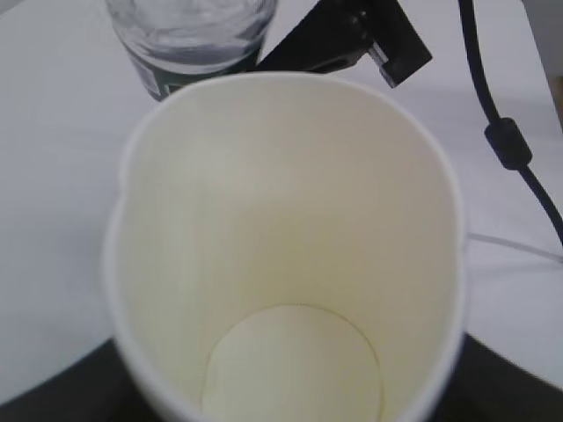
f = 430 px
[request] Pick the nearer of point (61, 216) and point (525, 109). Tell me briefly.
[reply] Point (61, 216), I think.
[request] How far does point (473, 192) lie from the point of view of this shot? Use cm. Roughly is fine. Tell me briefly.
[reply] Somewhere near 29 cm.
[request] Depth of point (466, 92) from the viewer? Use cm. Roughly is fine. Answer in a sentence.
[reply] The camera is 37 cm from point (466, 92).
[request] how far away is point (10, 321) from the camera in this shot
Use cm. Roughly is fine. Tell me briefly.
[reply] 22 cm from the camera.
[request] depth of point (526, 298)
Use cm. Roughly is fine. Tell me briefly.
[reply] Roughly 23 cm.
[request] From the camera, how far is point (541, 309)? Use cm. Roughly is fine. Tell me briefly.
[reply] About 23 cm from the camera.
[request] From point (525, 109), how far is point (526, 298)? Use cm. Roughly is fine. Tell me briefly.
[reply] Close to 19 cm.
